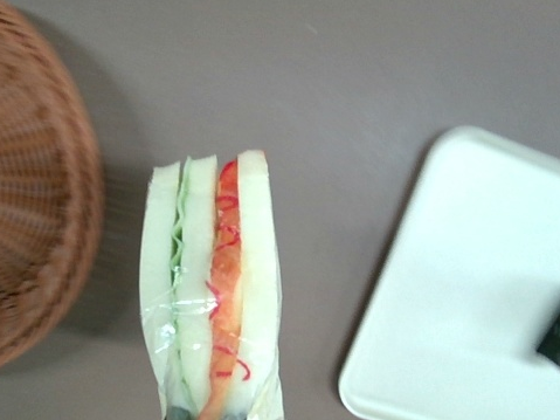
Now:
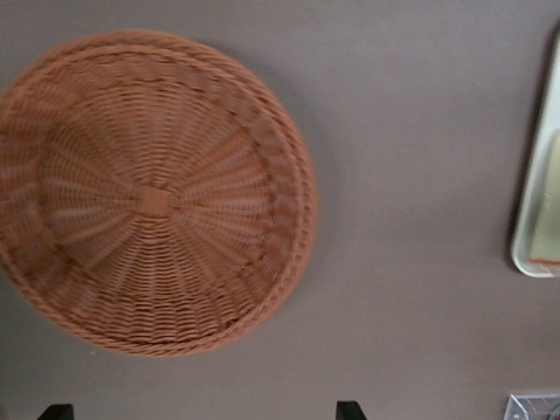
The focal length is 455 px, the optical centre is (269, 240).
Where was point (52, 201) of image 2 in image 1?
out of view
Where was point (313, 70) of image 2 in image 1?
[157, 93]
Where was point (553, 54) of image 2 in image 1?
[425, 168]
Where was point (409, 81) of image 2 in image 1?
[264, 143]
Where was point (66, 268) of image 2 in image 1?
out of view
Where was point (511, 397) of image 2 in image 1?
out of view
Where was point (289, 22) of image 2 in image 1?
[142, 31]
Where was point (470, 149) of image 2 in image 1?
[317, 242]
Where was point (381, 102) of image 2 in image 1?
[227, 155]
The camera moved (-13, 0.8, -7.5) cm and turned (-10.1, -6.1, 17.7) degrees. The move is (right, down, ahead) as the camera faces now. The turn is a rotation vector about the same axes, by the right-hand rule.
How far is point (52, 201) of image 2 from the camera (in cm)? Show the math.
Same point in image 1: out of view, so can't triangulate
Estimated depth ≈ 42.5 cm
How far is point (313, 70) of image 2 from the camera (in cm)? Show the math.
Same point in image 1: (157, 93)
Lens distortion: small
With the camera's turn undone = (157, 93) rotated by (10.1, 6.1, -17.7) degrees = (148, 41)
Shift in x = 148 - 313 = -165 px
Pixels from centre = 148 - 269 = -121 px
Depth = (focal length * move right - pixels from centre * move ahead) / shift = (455 * (-13) - (-121) * (-7.5)) / (-165) = (-5915 - 907.5) / (-165) = -6822.5 / (-165) = 41.3 cm
